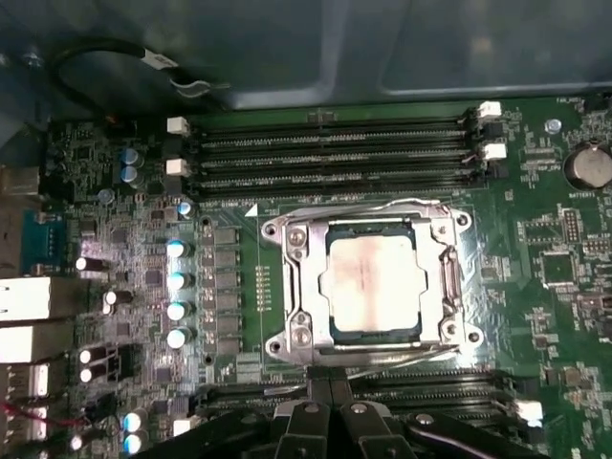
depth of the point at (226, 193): 19cm
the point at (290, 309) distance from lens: 18cm
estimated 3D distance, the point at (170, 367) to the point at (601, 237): 22cm
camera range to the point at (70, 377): 18cm
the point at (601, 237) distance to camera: 19cm
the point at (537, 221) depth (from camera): 19cm
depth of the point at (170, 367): 18cm
